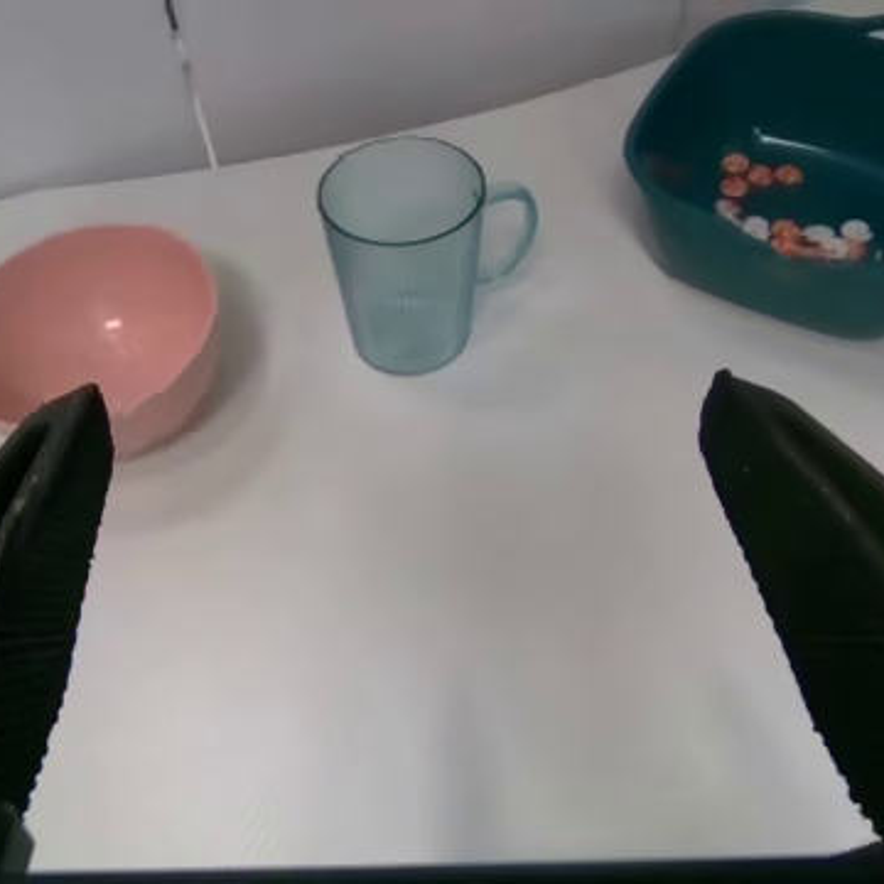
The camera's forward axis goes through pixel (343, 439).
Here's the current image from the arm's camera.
> Using a camera-centered coordinate system with x forward, y right, z up, where is the cup, in cm?
(37.8, 3.1, 8.8)
